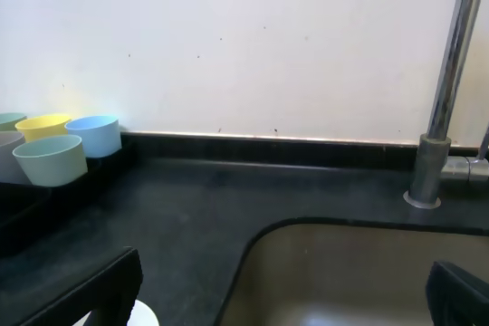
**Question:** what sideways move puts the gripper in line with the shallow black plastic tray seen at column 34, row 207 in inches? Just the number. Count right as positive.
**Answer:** -11.7

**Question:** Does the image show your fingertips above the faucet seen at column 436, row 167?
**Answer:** no

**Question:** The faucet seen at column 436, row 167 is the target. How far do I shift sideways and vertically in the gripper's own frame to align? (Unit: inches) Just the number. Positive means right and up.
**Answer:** (7.5, -4.2)

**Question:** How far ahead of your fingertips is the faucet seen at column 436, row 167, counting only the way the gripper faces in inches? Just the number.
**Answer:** 10.3

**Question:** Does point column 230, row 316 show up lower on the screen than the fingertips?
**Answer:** yes

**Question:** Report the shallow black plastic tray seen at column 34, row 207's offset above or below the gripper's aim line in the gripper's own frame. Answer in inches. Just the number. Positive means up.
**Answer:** -5.3

